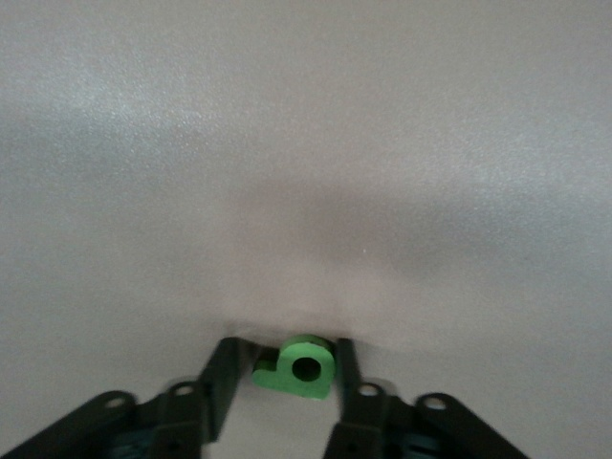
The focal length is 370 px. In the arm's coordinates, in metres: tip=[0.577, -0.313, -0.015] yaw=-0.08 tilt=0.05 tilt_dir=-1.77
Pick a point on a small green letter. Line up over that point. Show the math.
Small green letter: pixel (298, 367)
Spot straight below the gripper: (285, 373)
Gap right in the image ≈ 0.006 m
Gap up in the image ≈ 0.010 m
Image right, in the arm's axes = (cos(yaw), sin(yaw)) = (cos(-0.08), sin(-0.08)) = (0.997, -0.080)
Image up, in the arm's axes = (-sin(yaw), cos(yaw)) = (0.080, 0.997)
Move = gap right · image right + gap up · image up = 0.006 · (0.997, -0.080) + 0.010 · (0.080, 0.997) = (0.007, 0.009) m
Goal = tip + move = (0.577, -0.313) + (0.007, 0.009) = (0.584, -0.304) m
Length of the move = √(0.007² + 0.009²) = 0.011 m
Lined up to begin with (within 0.02 m)? 0.011 < 0.02, so yes
